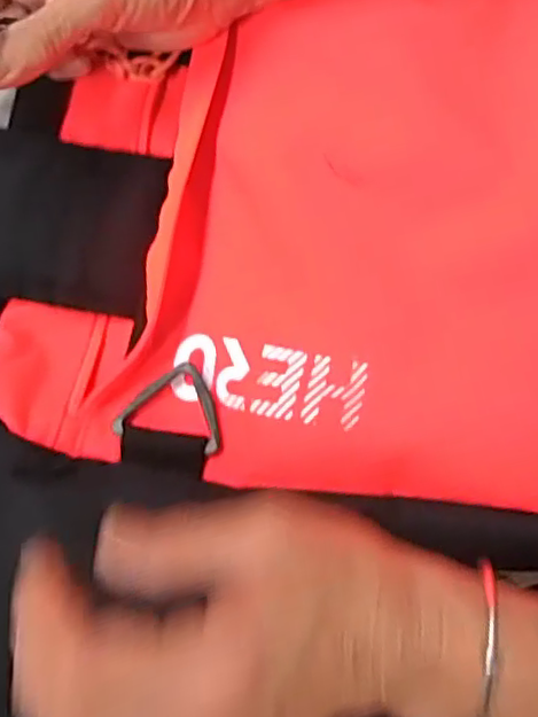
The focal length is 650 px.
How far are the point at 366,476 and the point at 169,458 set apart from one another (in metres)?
0.092

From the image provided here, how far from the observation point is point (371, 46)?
30.8 centimetres

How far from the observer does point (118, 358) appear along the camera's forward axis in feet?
1.138

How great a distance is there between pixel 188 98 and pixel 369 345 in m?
0.161

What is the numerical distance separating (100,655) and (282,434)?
112mm

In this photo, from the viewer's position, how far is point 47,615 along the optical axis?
25.2cm

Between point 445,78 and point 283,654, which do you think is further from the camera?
point 445,78

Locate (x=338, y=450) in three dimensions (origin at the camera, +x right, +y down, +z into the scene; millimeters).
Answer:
(34, 37, 316)

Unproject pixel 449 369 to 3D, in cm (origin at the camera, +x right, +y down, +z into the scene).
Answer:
(8.6, 0.4, 31.4)

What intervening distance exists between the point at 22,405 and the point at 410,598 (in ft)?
0.612

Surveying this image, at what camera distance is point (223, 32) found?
0.316m

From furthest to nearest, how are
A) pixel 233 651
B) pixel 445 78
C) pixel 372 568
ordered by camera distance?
pixel 445 78, pixel 372 568, pixel 233 651

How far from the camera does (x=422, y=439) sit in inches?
12.20

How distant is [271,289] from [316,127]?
0.282ft

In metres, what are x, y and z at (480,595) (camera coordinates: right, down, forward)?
(0.082, 0.085, 0.268)

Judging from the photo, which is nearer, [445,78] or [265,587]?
[265,587]

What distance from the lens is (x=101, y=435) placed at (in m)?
0.339

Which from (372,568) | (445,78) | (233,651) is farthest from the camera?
(445,78)

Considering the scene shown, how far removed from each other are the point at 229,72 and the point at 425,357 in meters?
0.177

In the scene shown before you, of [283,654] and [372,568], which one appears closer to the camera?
[283,654]

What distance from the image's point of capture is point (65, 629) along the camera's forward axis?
9.73 inches

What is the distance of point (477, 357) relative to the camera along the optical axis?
0.312 meters

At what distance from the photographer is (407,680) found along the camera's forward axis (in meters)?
0.263
